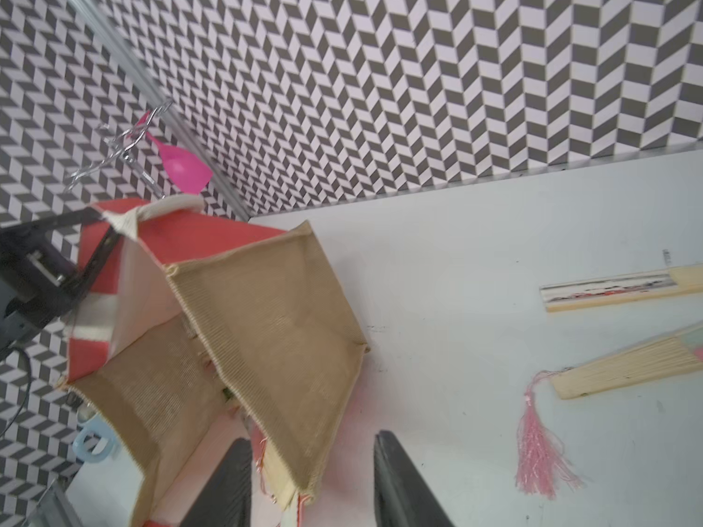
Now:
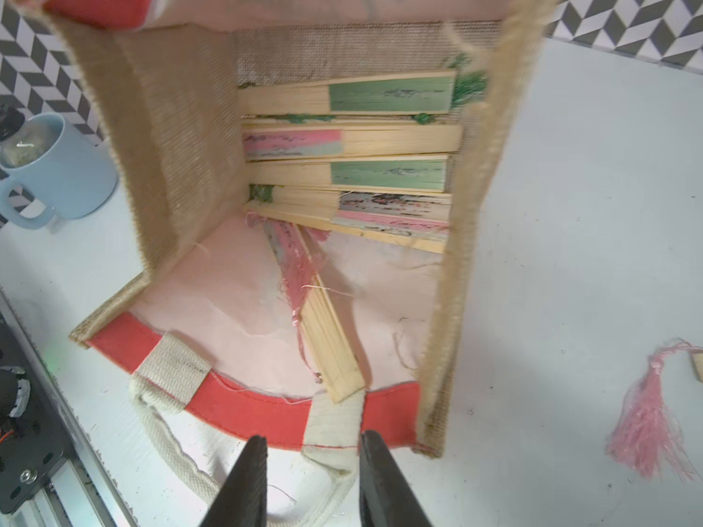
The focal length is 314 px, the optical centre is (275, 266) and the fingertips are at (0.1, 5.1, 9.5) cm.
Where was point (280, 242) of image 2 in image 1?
[249, 420]
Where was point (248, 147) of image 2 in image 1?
[211, 368]
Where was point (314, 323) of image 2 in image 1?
[270, 465]
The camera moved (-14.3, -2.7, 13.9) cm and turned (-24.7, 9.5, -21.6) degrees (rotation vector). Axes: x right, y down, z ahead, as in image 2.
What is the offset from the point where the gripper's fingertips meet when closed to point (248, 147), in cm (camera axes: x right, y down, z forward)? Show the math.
In image 1: (211, 368)
Lens distortion: small
With the camera's turn undone = (211, 368) rotated by (24.7, -9.5, 21.6) degrees = (149, 192)
Parallax in x = 149 − 248 = -99 px
Pixels from centre = 149 − 275 = -126 px
Depth = (focal length × move right − pixels from centre × move ahead) / parallax = (314 × (-14.3) − (-126) × 13.9) / (-99) = (-4490.2 − (-1751.4)) / (-99) = -2738.8 / (-99) = 27.7 cm
Right of the camera ≈ -2.4 cm
Down from the camera ≈ -9.8 cm
Offset = (right, down, depth) − fingertips = (-2.4, -9.8, 27.7) − (0.1, 5.1, 9.5) = (-2.5, -14.9, 18.2) cm
If I closed now, would that point be between the fingertips? no
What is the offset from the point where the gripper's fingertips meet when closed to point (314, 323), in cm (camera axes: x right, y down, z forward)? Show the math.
In image 1: (270, 465)
Lens distortion: small
With the camera's turn undone = (270, 465) rotated by (24.7, -9.5, 21.6) degrees = (181, 291)
Parallax in x = 181 − 314 = -133 px
Pixels from centre = 181 − 275 = -94 px
Depth = (focal length × move right − pixels from centre × move ahead) / parallax = (314 × (-14.3) − (-94) × 13.9) / (-133) = (-4490.2 − (-1306.6)) / (-133) = -3183.6 / (-133) = 23.9 cm
Right of the camera ≈ 2.9 cm
Down from the camera ≈ 4.0 cm
Offset = (right, down, depth) − fingertips = (2.9, 4.0, 23.9) − (0.1, 5.1, 9.5) = (2.8, -1.1, 14.4) cm
If I closed now, would that point be between the fingertips? no
